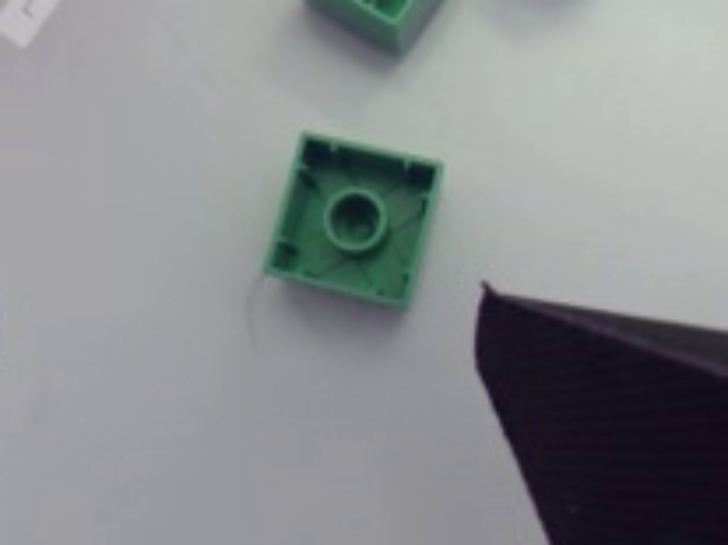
<question>Camera distance of the spot at (501, 58)? Measure in m. Leave out the unit.</question>
<answer>0.189</answer>
<question>Camera distance of the small green square brick at (356, 219)? Measure in m. Leave out the unit.</question>
<answer>0.177</answer>
<question>Camera distance of the spot at (726, 177)? Measure in m. Leave out the unit.</question>
<answer>0.181</answer>
<question>Camera distance of the spot at (458, 392)? Measure in m. Leave out the unit.</question>
<answer>0.184</answer>
